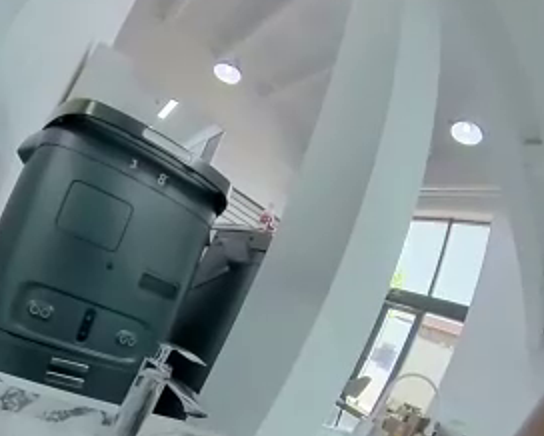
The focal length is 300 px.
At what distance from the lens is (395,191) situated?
775mm

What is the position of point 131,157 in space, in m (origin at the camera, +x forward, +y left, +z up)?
(0.679, 0.310, 0.158)

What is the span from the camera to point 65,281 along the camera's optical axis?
1.808ft

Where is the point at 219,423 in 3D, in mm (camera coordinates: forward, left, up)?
(597, 90, -466)

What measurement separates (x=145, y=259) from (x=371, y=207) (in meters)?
0.522

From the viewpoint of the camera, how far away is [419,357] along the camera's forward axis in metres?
5.491

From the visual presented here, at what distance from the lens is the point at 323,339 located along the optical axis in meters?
0.620

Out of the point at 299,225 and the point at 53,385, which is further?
the point at 299,225

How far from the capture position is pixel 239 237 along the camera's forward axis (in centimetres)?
116.2

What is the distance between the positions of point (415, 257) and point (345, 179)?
21.436ft

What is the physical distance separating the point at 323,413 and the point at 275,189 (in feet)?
18.011

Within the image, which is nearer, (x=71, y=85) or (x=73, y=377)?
(x=73, y=377)

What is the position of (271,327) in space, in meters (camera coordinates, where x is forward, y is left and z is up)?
(0.676, -0.008, -0.239)

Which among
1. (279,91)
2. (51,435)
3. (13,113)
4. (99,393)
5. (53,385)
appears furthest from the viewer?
(279,91)

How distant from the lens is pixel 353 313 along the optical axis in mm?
679

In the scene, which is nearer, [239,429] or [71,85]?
[239,429]

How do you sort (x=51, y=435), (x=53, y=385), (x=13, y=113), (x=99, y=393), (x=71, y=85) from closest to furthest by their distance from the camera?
(x=51, y=435) → (x=53, y=385) → (x=99, y=393) → (x=13, y=113) → (x=71, y=85)

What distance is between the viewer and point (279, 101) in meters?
6.158

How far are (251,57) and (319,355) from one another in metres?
5.786

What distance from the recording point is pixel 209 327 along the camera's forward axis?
1044 millimetres

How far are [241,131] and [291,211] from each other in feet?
16.963

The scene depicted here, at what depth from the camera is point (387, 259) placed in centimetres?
75.5

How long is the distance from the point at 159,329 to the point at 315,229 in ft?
1.503
